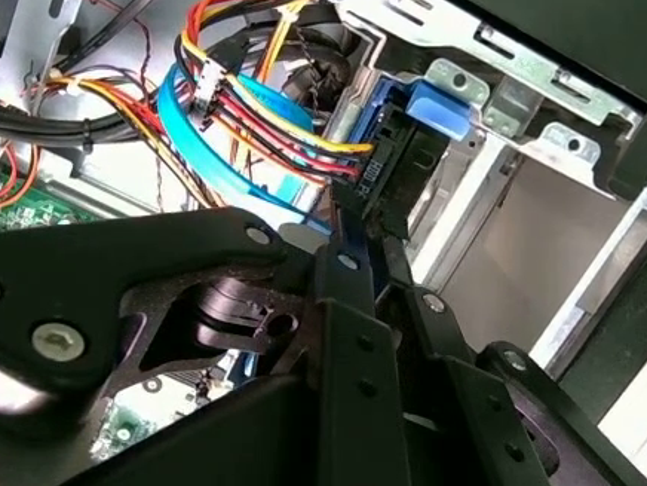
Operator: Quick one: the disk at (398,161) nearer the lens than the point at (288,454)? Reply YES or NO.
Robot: NO
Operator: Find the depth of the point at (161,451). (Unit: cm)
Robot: It's 6.7 centimetres away.
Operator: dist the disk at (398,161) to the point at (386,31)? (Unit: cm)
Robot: roughly 3.5 centimetres
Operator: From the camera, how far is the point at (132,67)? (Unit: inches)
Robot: Looks like 11.8 inches.
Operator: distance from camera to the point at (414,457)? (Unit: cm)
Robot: Around 8.4 centimetres.
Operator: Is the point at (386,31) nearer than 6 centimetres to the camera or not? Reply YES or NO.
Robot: NO
